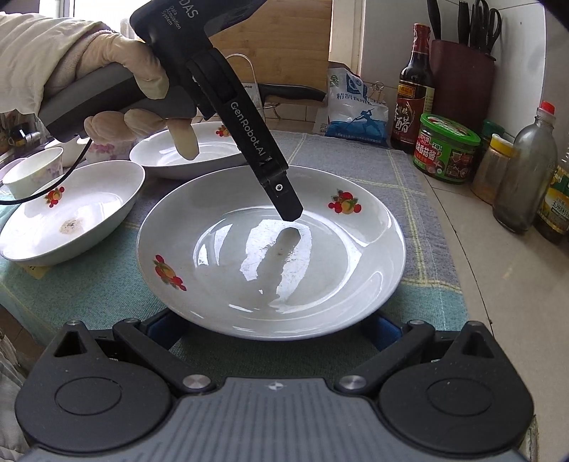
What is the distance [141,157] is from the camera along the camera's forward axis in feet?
1.00

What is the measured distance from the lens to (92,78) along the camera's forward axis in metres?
0.10

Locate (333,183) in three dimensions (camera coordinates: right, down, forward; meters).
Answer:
(0.052, -0.053, 0.228)

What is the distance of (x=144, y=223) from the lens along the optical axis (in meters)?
0.17

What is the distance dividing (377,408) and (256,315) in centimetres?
10.9

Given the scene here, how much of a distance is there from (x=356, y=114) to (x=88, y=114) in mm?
405

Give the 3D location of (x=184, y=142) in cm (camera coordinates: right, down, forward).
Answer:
(-6.1, -6.9, 16.5)

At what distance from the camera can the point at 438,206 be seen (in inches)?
10.59

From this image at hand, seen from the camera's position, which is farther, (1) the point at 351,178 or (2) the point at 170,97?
(1) the point at 351,178

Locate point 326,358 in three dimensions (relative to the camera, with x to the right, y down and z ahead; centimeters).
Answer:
(2.8, 6.3, 13.4)

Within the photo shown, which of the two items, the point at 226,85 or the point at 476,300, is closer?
the point at 226,85

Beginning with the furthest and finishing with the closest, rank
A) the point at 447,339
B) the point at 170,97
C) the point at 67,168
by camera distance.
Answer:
the point at 67,168 > the point at 170,97 > the point at 447,339

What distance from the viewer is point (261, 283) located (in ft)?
0.56

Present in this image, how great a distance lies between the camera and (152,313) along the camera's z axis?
15.5 centimetres

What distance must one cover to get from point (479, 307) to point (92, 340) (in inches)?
9.32

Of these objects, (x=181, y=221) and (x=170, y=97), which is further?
(x=181, y=221)

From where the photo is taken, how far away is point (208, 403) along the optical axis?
49 mm

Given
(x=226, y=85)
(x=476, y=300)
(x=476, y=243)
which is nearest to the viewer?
(x=226, y=85)

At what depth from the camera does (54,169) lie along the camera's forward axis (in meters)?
0.26

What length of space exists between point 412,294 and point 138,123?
211mm

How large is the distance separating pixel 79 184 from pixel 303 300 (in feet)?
0.99

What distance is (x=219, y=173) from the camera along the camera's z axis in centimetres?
23.2

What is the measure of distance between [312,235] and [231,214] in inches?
2.86
